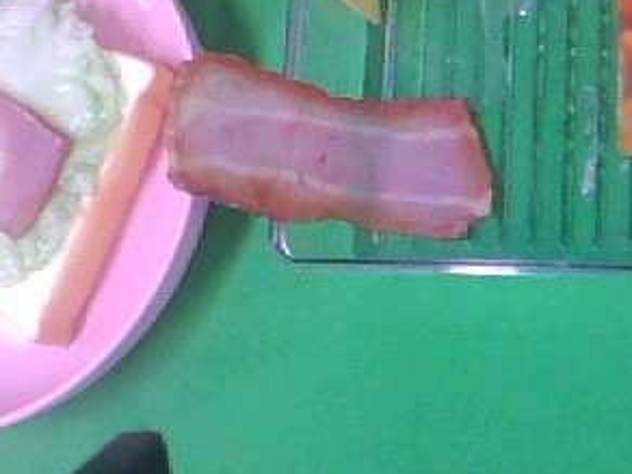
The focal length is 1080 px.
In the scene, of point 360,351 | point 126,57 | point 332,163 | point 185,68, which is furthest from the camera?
point 126,57

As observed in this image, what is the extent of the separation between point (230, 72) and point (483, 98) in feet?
0.324

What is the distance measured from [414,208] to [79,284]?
0.426 feet

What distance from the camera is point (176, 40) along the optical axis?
1.350 feet

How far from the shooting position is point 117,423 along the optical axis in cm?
40.4

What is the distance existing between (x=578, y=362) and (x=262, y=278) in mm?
117

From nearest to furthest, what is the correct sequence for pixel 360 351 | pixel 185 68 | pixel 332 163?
pixel 185 68
pixel 332 163
pixel 360 351

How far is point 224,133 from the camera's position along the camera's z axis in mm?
316

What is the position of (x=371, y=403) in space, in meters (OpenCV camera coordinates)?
(0.019, 0.056, 0.366)

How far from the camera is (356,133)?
1.178 ft

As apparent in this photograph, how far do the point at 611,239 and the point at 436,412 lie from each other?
0.266 feet

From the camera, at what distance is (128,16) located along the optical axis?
16.79 inches

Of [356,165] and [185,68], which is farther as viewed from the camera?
[356,165]

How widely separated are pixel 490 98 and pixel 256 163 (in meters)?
0.092

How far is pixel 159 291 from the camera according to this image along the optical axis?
1.222 feet

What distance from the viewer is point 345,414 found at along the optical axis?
0.369m

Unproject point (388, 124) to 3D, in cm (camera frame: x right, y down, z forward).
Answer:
(2.5, -3.9, 37.1)

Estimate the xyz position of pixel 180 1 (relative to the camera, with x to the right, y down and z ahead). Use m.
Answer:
(-0.052, -0.092, 0.428)

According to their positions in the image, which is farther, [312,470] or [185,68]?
[312,470]

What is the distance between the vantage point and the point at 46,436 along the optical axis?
0.415 m

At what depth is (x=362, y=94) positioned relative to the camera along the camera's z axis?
387 mm

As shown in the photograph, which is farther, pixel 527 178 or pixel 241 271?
pixel 241 271
